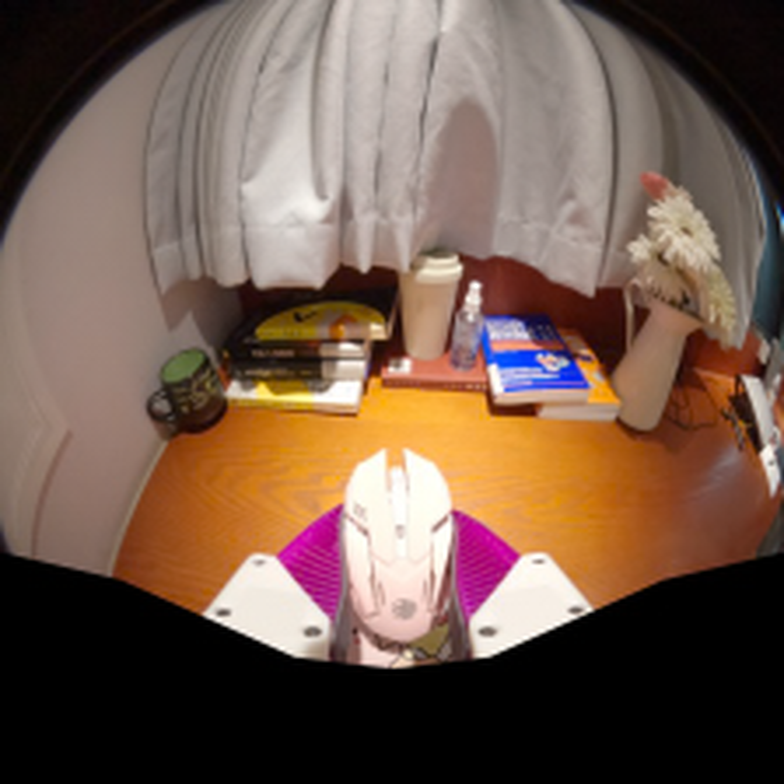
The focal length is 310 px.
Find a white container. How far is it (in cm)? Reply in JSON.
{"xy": [432, 306], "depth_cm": 40.6}
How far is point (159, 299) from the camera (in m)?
0.333
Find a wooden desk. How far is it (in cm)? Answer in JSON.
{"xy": [526, 474], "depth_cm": 34.1}
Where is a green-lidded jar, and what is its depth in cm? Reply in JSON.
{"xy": [187, 386], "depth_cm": 34.2}
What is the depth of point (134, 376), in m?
0.302
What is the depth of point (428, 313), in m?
0.416
